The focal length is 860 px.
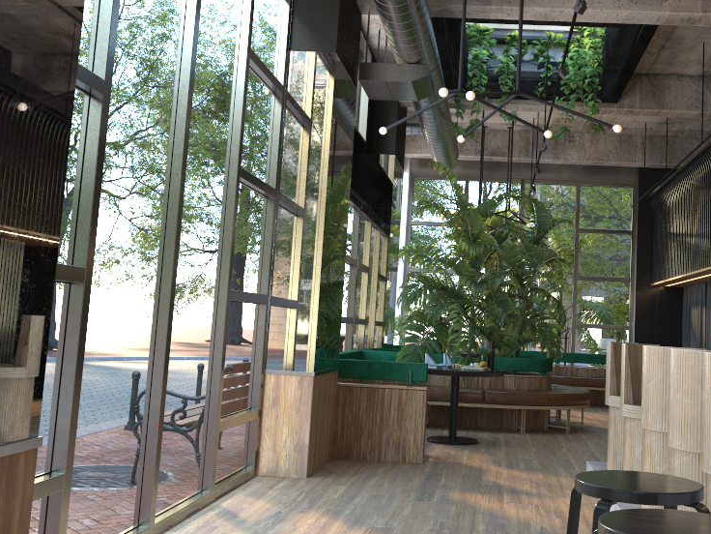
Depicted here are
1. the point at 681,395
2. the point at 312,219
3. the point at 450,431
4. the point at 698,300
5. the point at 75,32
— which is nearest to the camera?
the point at 75,32

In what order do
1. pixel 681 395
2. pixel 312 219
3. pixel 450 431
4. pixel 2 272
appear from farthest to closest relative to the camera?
pixel 450 431, pixel 312 219, pixel 681 395, pixel 2 272

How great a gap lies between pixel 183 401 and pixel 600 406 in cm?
1003

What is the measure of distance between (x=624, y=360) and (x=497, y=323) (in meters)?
5.13

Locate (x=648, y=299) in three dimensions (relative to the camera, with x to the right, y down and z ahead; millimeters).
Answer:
(4896, 554, 13936)

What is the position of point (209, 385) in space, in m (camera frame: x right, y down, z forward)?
(-0.91, 0.75, 5.64)

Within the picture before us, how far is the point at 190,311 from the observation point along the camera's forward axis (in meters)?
5.24

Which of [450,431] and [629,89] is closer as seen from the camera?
[450,431]

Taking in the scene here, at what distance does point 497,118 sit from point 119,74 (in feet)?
32.0

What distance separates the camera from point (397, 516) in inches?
211

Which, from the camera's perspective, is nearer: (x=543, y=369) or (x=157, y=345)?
(x=157, y=345)

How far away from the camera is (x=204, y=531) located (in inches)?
192

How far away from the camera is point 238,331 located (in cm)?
618

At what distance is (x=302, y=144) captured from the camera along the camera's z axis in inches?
267

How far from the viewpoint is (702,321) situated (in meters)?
12.2

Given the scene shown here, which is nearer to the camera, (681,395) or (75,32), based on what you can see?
(75,32)

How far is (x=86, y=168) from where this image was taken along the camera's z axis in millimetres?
3838

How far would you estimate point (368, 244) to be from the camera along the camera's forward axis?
1068 centimetres

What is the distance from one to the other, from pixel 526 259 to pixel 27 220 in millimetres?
8956

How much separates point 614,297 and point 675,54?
223 inches

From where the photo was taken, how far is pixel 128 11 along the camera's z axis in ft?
13.7

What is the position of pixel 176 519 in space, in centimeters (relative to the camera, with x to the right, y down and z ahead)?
(-99, 141, 505)

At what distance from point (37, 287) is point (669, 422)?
2951mm
